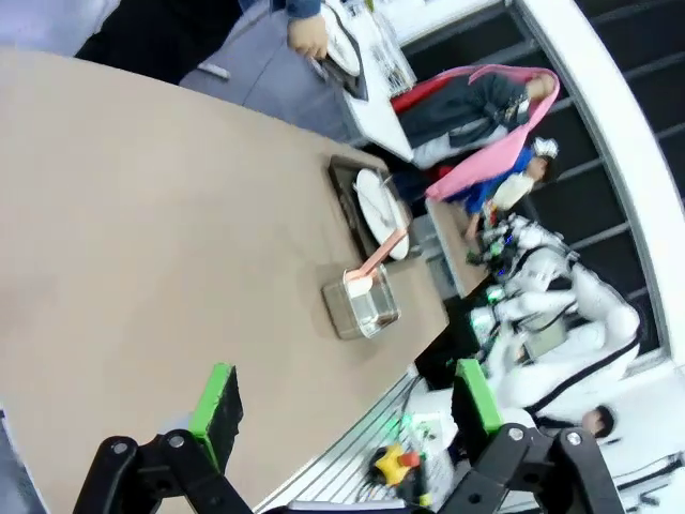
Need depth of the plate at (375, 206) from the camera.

roughly 1015 mm

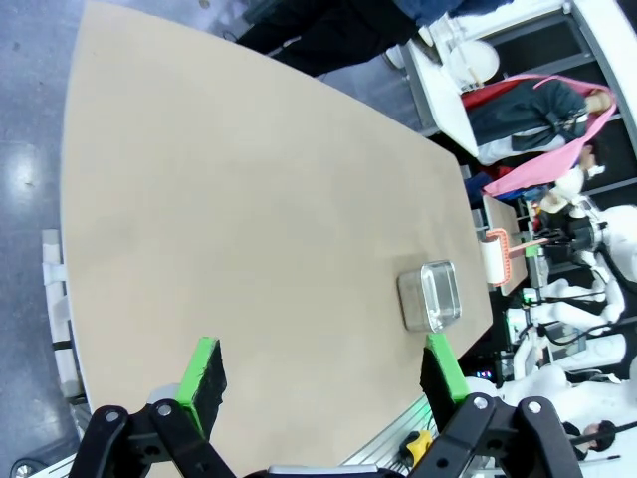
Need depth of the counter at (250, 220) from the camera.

roughly 411 mm

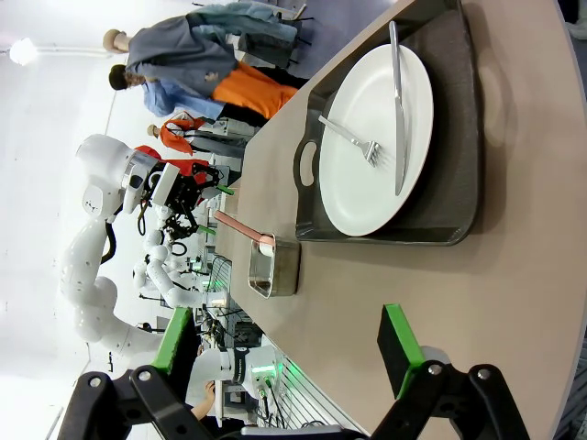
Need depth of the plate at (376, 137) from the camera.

roughly 417 mm

